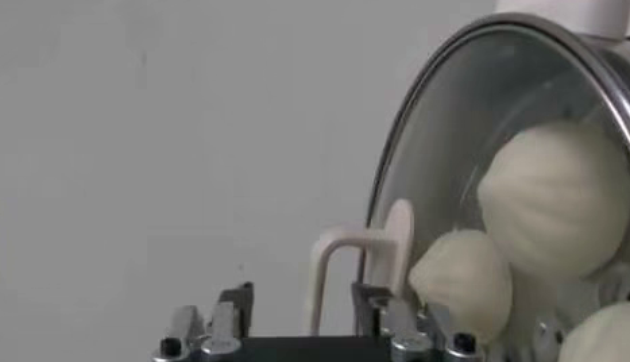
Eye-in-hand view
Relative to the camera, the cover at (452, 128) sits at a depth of 29.9 cm.
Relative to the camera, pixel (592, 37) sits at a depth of 16.9 cm.
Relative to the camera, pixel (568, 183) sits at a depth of 21.1 cm.
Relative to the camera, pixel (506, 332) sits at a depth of 28.2 cm.
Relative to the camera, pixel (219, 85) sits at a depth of 50.2 cm.
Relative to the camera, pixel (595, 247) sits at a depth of 21.5 cm.
